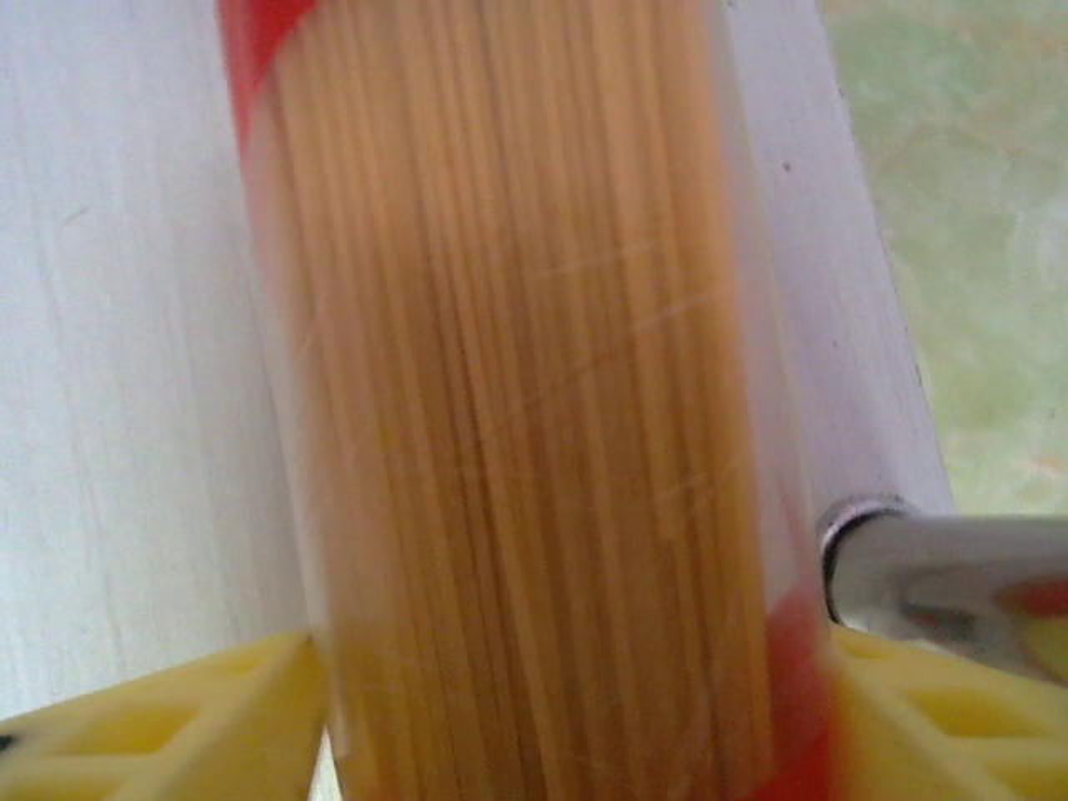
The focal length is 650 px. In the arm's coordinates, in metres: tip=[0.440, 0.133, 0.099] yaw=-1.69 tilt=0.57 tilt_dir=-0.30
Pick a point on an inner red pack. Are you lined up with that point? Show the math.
Inner red pack: at (551, 483)
Spot straight below the gripper: (550, 656)
Offset right in the picture ~ -0.002 m
Offset up in the picture ~ 0.025 m
Picture right, in the arm's axes = (cos(yaw), sin(yaw)) = (cos(-1.69), sin(-1.69)) = (-0.119, -0.993)
Picture up, in the arm's axes = (-sin(yaw), cos(yaw)) = (0.993, -0.119)
Move = offset right * picture right + offset up * picture up = -0.002 * (-0.119, -0.993) + 0.025 * (0.993, -0.119) = (0.025, -0.001) m
Target = tip + move = (0.440, 0.133) + (0.025, -0.001) = (0.465, 0.132) m
Distance to move = sqrt(0.025**2 + (-0.001)**2) = 0.025 m
Lined up (within 0.02 m)? 0.025 >= 0.02, so no
